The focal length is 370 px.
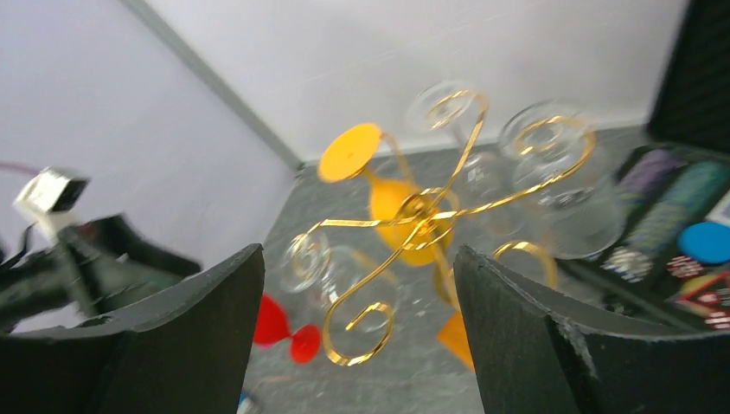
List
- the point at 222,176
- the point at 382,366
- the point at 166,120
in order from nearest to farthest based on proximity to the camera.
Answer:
the point at 382,366 → the point at 166,120 → the point at 222,176

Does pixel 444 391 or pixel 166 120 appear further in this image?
pixel 166 120

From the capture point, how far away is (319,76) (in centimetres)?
82.3

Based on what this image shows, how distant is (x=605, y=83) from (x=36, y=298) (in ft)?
2.63

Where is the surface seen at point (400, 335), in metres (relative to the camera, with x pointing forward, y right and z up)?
(0.611, 0.059, -0.210)

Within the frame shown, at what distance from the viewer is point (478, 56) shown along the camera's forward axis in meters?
0.65

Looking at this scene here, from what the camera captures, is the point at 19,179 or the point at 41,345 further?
the point at 19,179

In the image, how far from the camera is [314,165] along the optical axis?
42.50 inches

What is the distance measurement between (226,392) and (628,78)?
2.301 feet

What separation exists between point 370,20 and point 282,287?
579 millimetres

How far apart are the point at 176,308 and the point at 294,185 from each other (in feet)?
3.31

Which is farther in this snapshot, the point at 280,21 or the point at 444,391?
the point at 280,21

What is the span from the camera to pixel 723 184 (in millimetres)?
433

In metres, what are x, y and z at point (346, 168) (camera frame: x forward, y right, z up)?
(0.362, -0.018, 0.037)

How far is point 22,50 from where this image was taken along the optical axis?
675 millimetres

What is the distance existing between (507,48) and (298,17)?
38.7 centimetres

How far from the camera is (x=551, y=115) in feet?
0.84

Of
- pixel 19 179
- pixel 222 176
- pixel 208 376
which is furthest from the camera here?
pixel 222 176

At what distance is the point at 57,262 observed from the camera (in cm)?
35.3

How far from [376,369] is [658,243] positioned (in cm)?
42.3

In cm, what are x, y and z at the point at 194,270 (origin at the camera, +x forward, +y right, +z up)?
(45.0, -20.7, -7.7)

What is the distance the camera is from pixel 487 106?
28.60 inches

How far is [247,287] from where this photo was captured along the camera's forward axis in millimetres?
126
